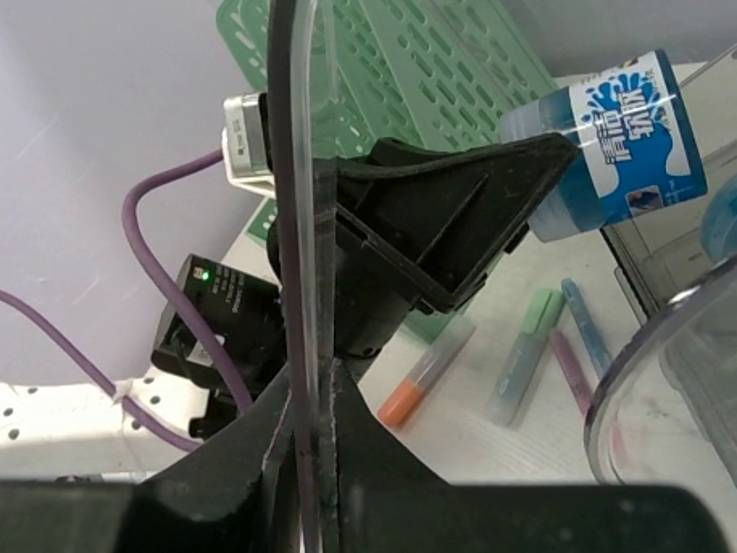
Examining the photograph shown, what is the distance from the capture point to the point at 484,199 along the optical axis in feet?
0.878

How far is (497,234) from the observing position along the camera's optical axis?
267 millimetres

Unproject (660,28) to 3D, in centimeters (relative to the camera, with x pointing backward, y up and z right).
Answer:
(-57.3, 22.0, 25.8)

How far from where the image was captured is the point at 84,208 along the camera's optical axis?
36.56 inches

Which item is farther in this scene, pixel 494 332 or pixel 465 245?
pixel 494 332

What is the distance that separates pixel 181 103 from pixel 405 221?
805 mm

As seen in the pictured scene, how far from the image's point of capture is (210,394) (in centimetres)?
40.0

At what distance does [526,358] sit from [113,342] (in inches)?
28.42

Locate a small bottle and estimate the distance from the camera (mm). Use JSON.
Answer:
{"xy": [612, 147], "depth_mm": 258}

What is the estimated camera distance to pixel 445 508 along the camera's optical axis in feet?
0.107

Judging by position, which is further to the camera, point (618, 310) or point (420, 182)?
point (618, 310)

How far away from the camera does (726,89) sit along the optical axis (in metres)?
0.530

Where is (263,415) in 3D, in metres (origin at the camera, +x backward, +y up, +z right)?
(-0.103, -0.023, -0.017)

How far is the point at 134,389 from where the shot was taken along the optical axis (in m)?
0.412

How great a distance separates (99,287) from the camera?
959 millimetres

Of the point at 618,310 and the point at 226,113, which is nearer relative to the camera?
the point at 226,113

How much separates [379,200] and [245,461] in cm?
21.0

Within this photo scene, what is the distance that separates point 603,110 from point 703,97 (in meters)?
0.349
